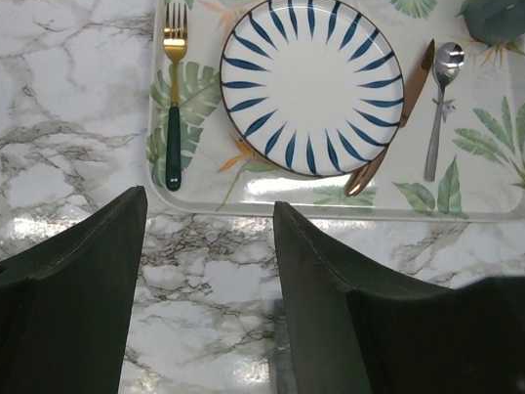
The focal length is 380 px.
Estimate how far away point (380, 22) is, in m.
0.447
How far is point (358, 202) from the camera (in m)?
0.404
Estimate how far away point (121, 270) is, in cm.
12.7
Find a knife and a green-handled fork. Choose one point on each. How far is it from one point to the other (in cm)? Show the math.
Knife: pixel (361, 176), depth: about 40.1 cm
Green-handled fork: pixel (175, 31), depth: about 39.5 cm
Gap across the image: about 24.6 cm
Depth gap = 40.1 - 39.5 = 0.6 cm
Straight-line distance = sqrt(gap across the image^2 + depth gap^2) = sqrt(24.6^2 + 0.6^2) = 24.6 cm
